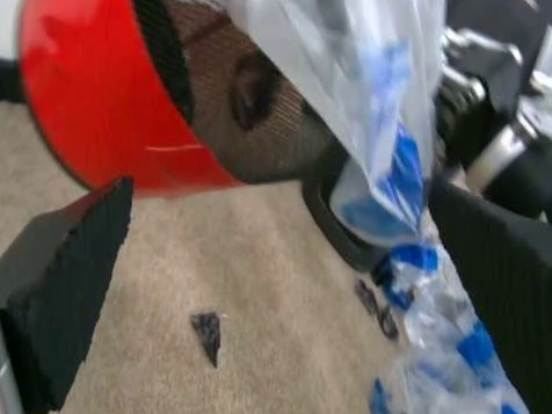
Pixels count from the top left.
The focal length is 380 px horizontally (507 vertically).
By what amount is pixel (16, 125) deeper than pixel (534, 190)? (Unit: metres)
About 0.196 m.
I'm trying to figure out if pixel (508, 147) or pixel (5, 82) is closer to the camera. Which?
Pixel (508, 147).
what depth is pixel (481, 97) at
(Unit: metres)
About 0.275 m.
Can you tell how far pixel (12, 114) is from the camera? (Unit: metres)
About 0.467 m.
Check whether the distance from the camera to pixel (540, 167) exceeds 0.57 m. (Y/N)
N.
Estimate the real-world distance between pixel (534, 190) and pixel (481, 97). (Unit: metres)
About 0.059 m.
